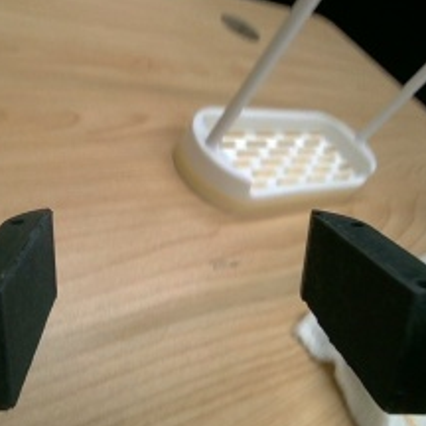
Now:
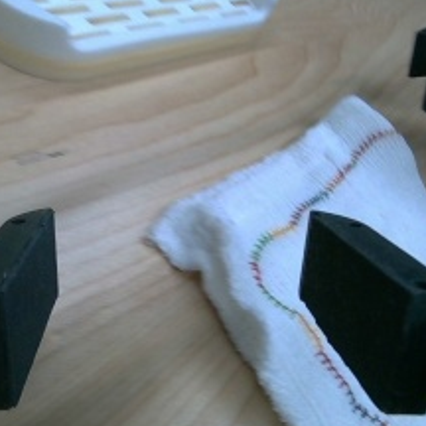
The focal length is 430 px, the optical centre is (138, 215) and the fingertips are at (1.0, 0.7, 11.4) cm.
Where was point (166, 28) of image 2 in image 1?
[300, 184]
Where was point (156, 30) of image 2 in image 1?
[295, 185]
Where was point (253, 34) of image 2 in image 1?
[353, 193]
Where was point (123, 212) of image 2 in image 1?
[275, 311]
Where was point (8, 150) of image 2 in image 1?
[207, 256]
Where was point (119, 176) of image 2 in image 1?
[271, 285]
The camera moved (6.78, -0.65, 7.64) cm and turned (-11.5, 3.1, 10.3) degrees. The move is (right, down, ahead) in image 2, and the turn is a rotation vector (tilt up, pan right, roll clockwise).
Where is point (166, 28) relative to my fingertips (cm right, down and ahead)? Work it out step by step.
In image 1: (300, 184)
Lens distortion: small
With the camera's turn undone = (300, 184) rotated by (11.5, -3.1, -10.3) degrees = (264, 69)
Shift in x = 264 - 166 = 98 px
Pixels from centre = 264 - 138 = 126 px
Depth = (focal length × move right - pixels from centre × move ahead) / shift = (430 × 6.78 - 126 × 7.64) / 98 = (2915.4 - 962.64) / 98 = 1952.76 / 98 = 19.9 cm
Right of the camera = (x - centre x) × depth / focal length = (166 - 138) × 19.9 / 430 = 1.3 cm
Down from the camera = (y - centre y) × depth / focal length = (28 - 215) × 19.9 / 430 = -8.7 cm
Offset = (right, down, depth) - fingertips = (1.3, -8.7, 19.9) - (1.0, 0.7, 11.4) = (0.3, -9.4, 8.5) cm
Between the fingers? no
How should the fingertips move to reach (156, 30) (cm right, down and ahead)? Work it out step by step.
In image 1: (295, 185)
Lens distortion: small
With the camera's turn undone = (295, 185) rotated by (11.5, -3.1, -10.3) degrees = (259, 71)
Shift in x = 259 - 156 = 103 px
Pixels from centre = 259 - 138 = 121 px
Depth = (focal length × move right - pixels from centre × move ahead) / shift = (430 × 6.78 - 121 × 7.64) / 103 = (2915.4 - 924.44) / 103 = 1990.96 / 103 = 19.3 cm
Right of the camera = (x - centre x) × depth / focal length = (156 - 138) × 19.3 / 430 = 0.8 cm
Down from the camera = (y - centre y) × depth / focal length = (30 - 215) × 19.3 / 430 = -8.3 cm
Offset = (right, down, depth) - fingertips = (0.8, -8.3, 19.3) - (1.0, 0.7, 11.4) = (-0.2, -9.0, 7.9) cm
Between the fingers? no
